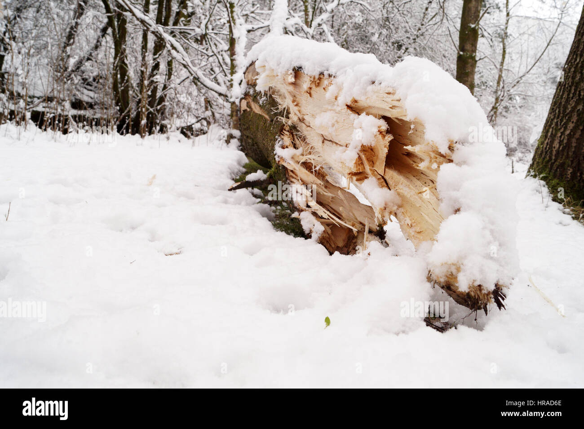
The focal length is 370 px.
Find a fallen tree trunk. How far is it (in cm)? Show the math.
Location: (354, 159)
Endpoints: (246, 70), (503, 296)
Span in the image = √((503 − 246)² + (296 − 70)²) = 342 px
Actual span ≈ 95.0 cm
Depth = focal length × actual span ÷ span in the image = 370 × 95.0 ÷ 342 = 102.8 cm
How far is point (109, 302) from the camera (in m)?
0.800
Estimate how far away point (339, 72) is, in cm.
94.8
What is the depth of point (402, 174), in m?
0.908
